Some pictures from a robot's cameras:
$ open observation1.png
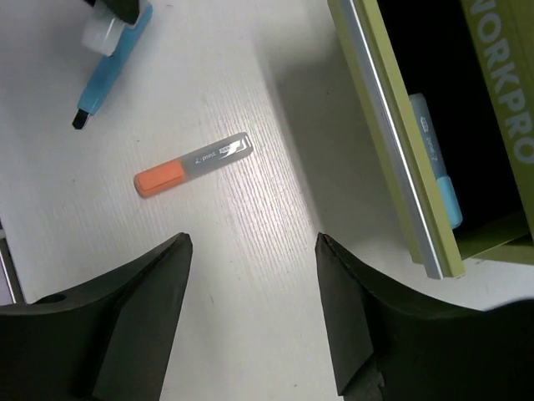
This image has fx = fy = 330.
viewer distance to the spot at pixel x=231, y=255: 13.0 inches
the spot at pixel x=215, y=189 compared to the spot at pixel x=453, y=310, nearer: the spot at pixel x=453, y=310
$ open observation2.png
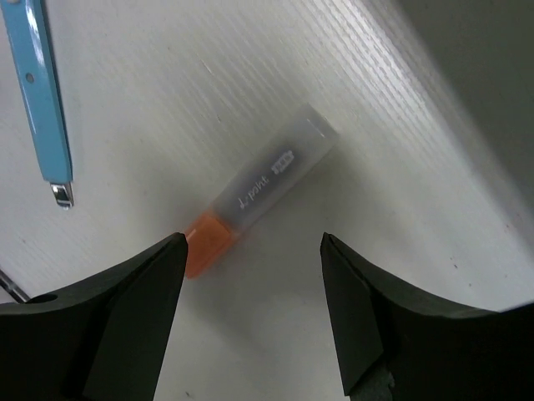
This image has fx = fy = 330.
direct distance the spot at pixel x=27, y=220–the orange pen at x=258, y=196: 6.3 inches
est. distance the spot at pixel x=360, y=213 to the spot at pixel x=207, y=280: 3.9 inches
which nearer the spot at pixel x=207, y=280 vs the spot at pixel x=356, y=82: the spot at pixel x=356, y=82
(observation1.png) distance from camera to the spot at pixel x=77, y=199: 12.0 inches
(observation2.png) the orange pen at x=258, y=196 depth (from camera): 6.5 inches
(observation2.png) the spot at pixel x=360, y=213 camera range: 6.7 inches
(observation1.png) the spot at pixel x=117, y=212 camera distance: 12.2 inches
